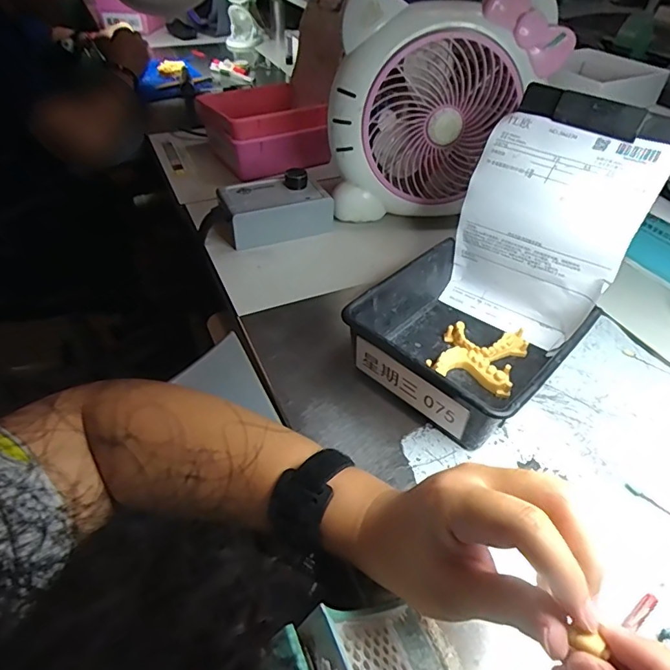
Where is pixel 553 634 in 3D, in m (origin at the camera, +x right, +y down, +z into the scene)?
(0.089, 0.122, 0.195)

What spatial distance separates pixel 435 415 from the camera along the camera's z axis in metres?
0.389

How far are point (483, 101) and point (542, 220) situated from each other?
227 millimetres

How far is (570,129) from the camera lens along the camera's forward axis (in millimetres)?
416

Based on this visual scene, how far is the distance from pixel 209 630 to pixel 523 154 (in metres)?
0.448

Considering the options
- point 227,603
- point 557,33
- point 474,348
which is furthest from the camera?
point 557,33

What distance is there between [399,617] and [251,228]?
0.446m

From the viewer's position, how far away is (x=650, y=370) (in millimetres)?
465

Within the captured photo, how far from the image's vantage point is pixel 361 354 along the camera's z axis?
42.1cm

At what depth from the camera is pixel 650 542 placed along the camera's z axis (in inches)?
13.21

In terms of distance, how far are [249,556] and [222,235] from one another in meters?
0.392

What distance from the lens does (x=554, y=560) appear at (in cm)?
19.8

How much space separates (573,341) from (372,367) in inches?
6.62

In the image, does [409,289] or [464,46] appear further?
[464,46]

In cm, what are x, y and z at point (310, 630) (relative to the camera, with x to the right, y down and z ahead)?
(-1.2, 15.0, 24.1)

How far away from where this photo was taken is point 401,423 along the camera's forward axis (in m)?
0.404

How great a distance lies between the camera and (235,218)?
563 millimetres

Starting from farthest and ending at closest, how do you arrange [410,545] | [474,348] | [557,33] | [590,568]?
[557,33] → [474,348] → [410,545] → [590,568]

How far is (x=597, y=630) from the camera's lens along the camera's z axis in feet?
0.646

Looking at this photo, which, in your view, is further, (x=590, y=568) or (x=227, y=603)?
(x=227, y=603)

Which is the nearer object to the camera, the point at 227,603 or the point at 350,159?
the point at 227,603

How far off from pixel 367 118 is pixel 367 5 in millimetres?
111

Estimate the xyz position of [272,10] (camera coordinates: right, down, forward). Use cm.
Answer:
(-19.6, -101.9, 149.4)
